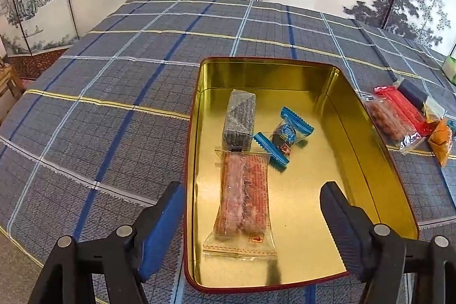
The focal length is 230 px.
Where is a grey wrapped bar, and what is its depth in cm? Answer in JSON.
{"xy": [239, 115], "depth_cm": 21.1}
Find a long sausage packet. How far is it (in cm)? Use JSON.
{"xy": [242, 198], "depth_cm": 17.3}
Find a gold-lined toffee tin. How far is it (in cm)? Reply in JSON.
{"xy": [361, 133], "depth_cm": 22.8}
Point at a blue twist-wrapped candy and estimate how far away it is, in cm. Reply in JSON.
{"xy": [285, 135], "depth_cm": 21.8}
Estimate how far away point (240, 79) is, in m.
0.281
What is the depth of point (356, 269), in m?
0.064
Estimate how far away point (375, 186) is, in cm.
19.8
